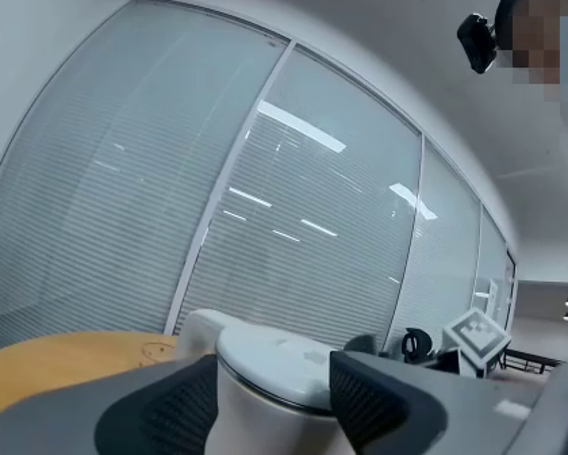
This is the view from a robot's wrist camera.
More than 200 cm between the camera and the point at (267, 247)? Return JSON. Answer: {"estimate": false}
distance from the point at (200, 192) to the point at (269, 90)? Answer in cm. No need to be exact. Return JSON. Answer: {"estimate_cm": 65}
How far does the camera sit from the point at (269, 90)? Answer in cm. No need to be exact. Return JSON. Answer: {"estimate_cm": 97}
What's the distance to the point at (344, 253) from the camera position? Answer in cm. No need to be exact. Return JSON. Answer: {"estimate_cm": 97}
how far is the point at (364, 176) from the point at (344, 253) in real life
Answer in cm. No need to be exact. Return JSON. Answer: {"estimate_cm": 45}
Is the point at (364, 176) located more distant from the camera compared to the point at (125, 229)? Return JSON. Answer: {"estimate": true}
Looking at this photo, what's the depth of the point at (263, 306)? Answer in cm. No need to be exact. Return JSON. Answer: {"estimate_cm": 80}
More than 45 cm between the camera and the point at (200, 192)? Return JSON. Answer: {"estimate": true}
